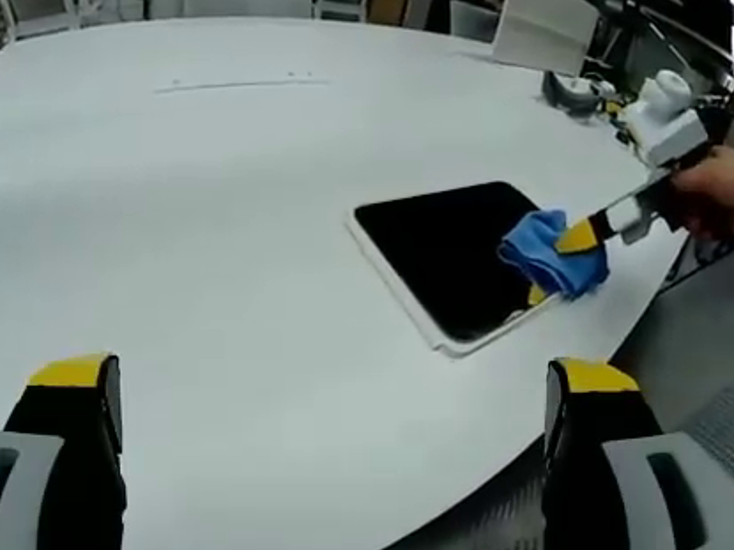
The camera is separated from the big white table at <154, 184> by 320 mm.
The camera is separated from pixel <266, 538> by 156 mm.
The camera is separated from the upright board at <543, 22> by 1024 mm.
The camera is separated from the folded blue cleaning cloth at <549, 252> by 333 mm.
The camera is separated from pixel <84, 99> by 422 mm.
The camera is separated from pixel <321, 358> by 242 mm.
